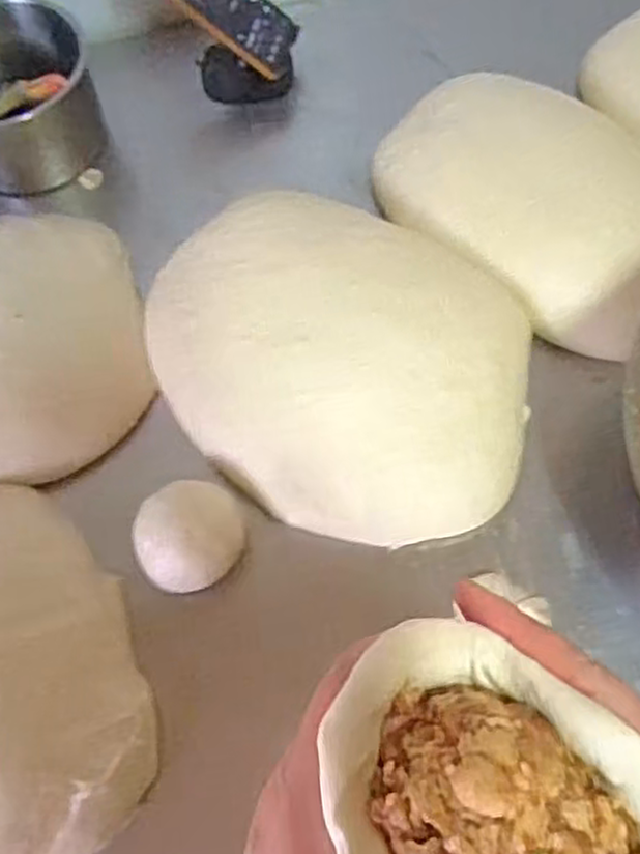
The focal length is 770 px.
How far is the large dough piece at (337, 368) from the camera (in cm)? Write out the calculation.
Edge pixels: (144, 339), (533, 339)
Real size: about 29.8 cm
Size in pixels = 533 - 144 = 389 px
Distance from the camera = focal length * real size / size in pixels = 770 * 29.8 / 389 = 59.0 cm
